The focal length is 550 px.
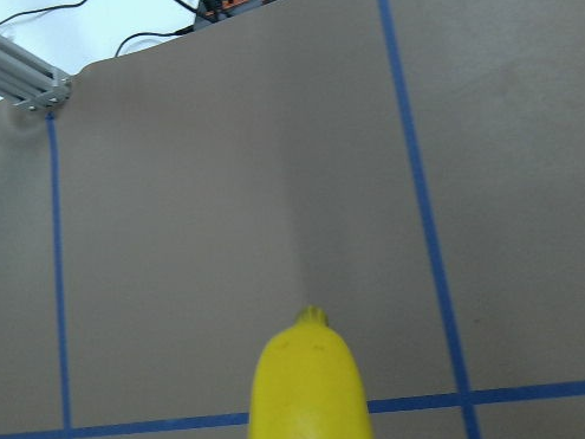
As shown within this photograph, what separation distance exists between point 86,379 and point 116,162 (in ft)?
0.796

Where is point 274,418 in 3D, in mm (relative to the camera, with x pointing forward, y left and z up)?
(147, 5, -54)

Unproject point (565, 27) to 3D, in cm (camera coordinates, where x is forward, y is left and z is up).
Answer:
(45.3, -22.3, 15.6)

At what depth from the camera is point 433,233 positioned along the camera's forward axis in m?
0.465

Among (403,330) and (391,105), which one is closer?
(403,330)

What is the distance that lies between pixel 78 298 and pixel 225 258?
0.194m

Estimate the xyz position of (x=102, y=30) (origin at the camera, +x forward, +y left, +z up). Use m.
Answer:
(0.825, 0.291, 0.289)

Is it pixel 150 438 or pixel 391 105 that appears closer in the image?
pixel 391 105

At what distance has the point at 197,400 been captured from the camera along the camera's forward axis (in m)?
0.524

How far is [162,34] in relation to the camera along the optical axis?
77.3 centimetres

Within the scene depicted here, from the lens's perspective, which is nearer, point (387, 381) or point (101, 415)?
point (387, 381)

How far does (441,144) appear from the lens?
1.563ft

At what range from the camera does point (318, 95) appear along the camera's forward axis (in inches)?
20.98

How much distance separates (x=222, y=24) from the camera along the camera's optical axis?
59.7cm

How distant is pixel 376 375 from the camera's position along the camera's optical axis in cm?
46.2

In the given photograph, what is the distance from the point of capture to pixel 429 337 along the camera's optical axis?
0.451 m

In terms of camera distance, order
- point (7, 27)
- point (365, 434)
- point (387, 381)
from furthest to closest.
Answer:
1. point (7, 27)
2. point (387, 381)
3. point (365, 434)

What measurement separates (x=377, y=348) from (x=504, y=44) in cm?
28.0

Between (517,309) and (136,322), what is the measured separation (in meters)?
0.369

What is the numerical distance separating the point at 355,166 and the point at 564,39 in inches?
7.77

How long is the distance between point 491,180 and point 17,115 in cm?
59.1

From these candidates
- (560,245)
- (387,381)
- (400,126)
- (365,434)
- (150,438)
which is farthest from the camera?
(150,438)

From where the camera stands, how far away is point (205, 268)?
1.799 ft
